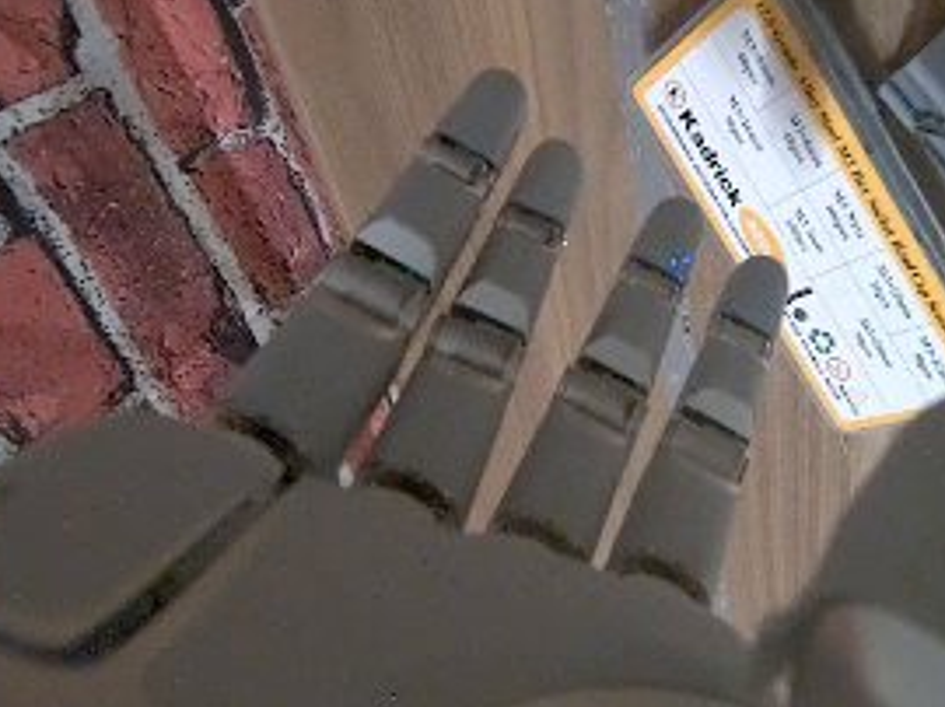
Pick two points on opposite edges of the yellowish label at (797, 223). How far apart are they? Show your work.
Real size ≈ 4.6 cm
Opposite edges: (741, 258), (876, 177)
Size in the image = √((876 − 741)² + (258 − 177)²) = 157 px
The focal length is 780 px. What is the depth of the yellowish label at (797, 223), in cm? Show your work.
Distance = focal length × real size / size in the image = 780 × 4.6 / 157 = 22.9 cm
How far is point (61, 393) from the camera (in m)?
0.380
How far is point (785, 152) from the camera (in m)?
0.214
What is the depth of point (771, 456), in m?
0.322
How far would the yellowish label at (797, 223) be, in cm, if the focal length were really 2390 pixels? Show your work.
Distance = focal length × real size / size in the image = 2390 × 4.6 / 157 = 70.0 cm
